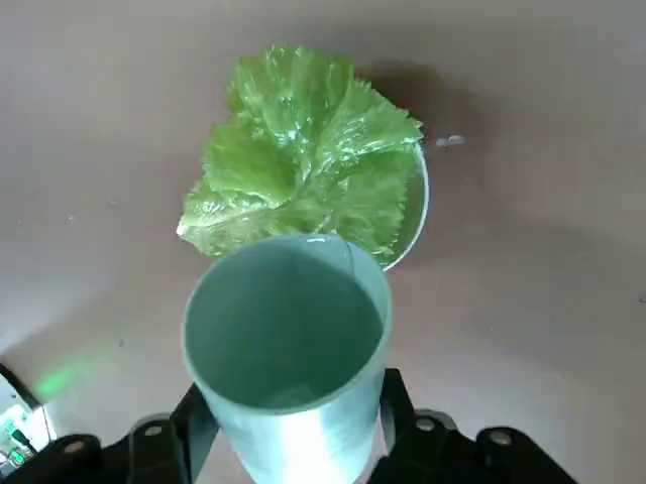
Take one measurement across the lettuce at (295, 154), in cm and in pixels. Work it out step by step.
Actual span ≈ 11.3 cm
Opposite edges: (202, 149), (419, 162)
Span in pixels = √((419 − 202)² + (162 − 149)²) = 217 px
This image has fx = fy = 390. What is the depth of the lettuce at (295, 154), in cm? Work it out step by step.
Depth = focal length × actual span ÷ span in pixels = 390 × 11.3 ÷ 217 = 20.3 cm
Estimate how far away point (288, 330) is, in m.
0.170
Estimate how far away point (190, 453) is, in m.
0.113
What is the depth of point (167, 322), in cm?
42.8
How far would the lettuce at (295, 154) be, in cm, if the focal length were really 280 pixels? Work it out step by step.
Depth = focal length × actual span ÷ span in pixels = 280 × 11.3 ÷ 217 = 14.6 cm
